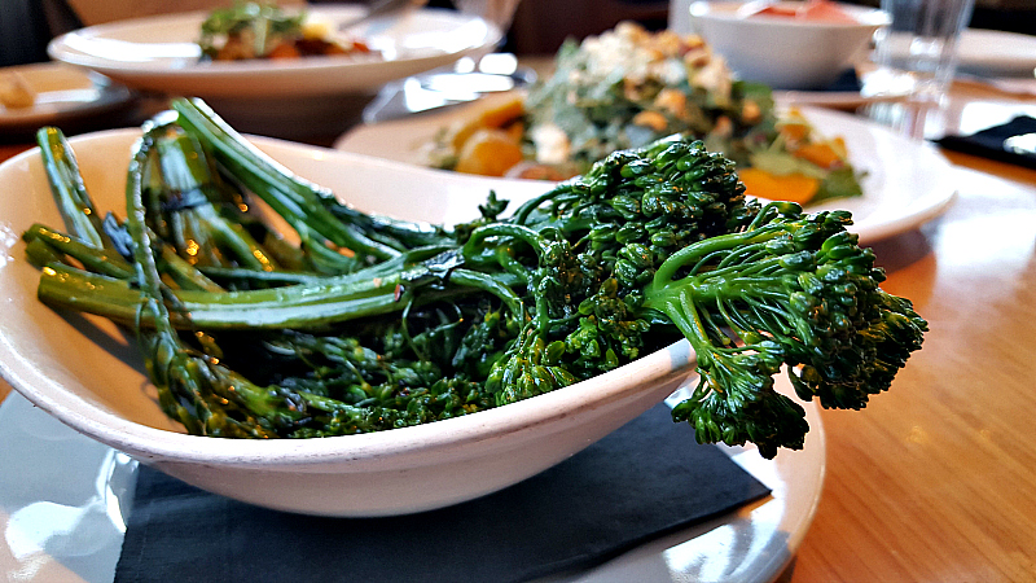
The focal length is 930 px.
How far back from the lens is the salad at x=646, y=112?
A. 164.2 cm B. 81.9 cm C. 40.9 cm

C

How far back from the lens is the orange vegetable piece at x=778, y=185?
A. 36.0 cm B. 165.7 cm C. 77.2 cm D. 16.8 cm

A

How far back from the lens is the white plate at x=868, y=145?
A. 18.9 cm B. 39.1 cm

B

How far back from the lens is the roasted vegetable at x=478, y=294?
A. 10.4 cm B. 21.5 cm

B

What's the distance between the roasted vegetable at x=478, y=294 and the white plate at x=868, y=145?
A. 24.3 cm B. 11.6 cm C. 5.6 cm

A

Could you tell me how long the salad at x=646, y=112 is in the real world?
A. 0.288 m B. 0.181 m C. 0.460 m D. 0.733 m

B

